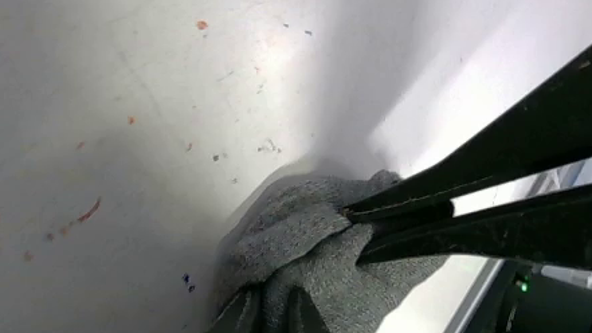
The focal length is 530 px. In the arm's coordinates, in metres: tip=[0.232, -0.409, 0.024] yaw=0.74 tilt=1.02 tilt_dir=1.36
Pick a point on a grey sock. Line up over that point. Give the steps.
Grey sock: at (297, 243)
Going straight down, the gripper lands at: (244, 287)
Offset right in the image ≈ 0.003 m
Offset up in the image ≈ 0.017 m
Image right, in the arm's axes = (cos(yaw), sin(yaw)) = (cos(0.74), sin(0.74)) = (0.738, 0.674)
Image up, in the arm's axes = (-sin(yaw), cos(yaw)) = (-0.674, 0.738)
Move = offset right · image right + offset up · image up = 0.003 · (0.738, 0.674) + 0.017 · (-0.674, 0.738) = (-0.009, 0.015) m
Target = tip + move = (0.232, -0.409) + (-0.009, 0.015) = (0.223, -0.394) m
Distance to move = √((-0.009)² + 0.015²) = 0.017 m
Lined up before the move (within 0.02 m)? 0.017 < 0.02, so yes
